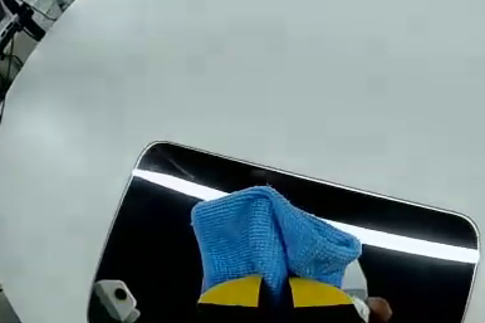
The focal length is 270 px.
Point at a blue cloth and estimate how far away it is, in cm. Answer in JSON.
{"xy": [250, 231], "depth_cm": 11.3}
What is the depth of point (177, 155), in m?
0.176
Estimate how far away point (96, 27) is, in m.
0.319
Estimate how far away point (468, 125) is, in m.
0.137
